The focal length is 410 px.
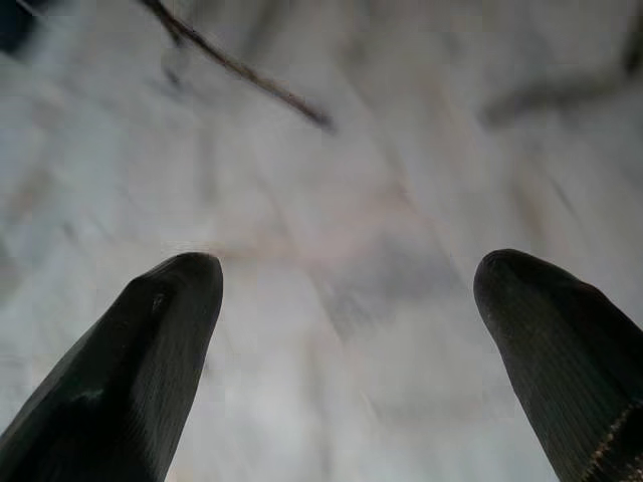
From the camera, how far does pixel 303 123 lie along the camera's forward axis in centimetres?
98.8

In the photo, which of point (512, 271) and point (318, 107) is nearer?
point (512, 271)

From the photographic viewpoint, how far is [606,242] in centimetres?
75.2

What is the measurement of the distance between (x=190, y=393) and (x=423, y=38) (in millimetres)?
986

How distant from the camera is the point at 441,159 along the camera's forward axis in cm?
80.9

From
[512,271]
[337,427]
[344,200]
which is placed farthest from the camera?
[344,200]

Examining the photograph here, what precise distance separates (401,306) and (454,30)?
1.990 ft

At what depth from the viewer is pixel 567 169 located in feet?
2.52

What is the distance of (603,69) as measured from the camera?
0.77 meters

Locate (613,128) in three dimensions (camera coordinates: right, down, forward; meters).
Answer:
(0.539, -0.217, 0.765)

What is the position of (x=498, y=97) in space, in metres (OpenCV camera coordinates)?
(0.339, -0.287, 0.803)

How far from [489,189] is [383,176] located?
0.21m

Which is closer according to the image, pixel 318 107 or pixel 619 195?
pixel 619 195

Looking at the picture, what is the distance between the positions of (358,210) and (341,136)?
0.631ft

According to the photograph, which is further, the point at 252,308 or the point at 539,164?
the point at 252,308

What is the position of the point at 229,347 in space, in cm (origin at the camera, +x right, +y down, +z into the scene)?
(-21.5, 23.2, 89.8)

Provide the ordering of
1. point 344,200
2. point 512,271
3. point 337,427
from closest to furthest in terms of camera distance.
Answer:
point 512,271 → point 337,427 → point 344,200

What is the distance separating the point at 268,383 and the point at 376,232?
1.232 ft

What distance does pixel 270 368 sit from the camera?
83.7 cm

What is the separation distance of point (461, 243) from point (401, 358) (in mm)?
241

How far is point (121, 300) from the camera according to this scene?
0.07 meters

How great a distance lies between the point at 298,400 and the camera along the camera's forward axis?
79.2 cm

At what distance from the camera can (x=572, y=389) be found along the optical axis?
6.6 cm
